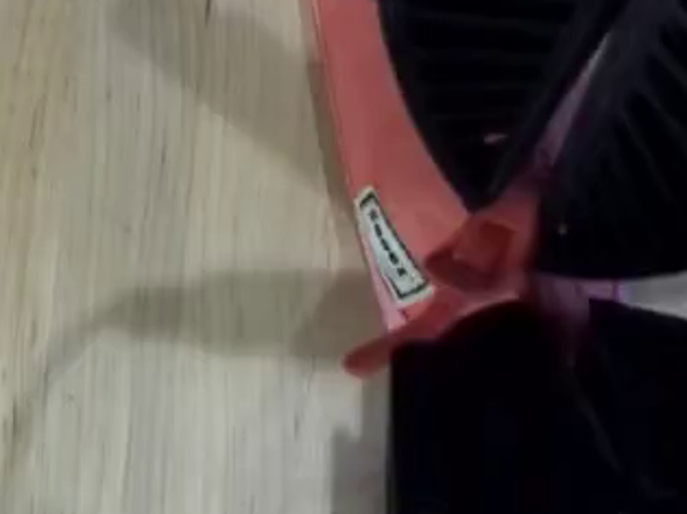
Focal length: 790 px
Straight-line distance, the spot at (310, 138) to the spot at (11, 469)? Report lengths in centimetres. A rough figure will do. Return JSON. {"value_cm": 16}
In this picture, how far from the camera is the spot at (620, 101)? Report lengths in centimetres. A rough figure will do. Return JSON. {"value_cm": 15}
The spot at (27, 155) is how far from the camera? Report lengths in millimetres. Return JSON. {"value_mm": 295}
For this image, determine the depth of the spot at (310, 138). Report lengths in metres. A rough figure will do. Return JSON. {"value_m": 0.29}
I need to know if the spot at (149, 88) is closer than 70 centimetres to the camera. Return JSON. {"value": true}
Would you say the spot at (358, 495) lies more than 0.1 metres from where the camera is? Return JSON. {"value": true}
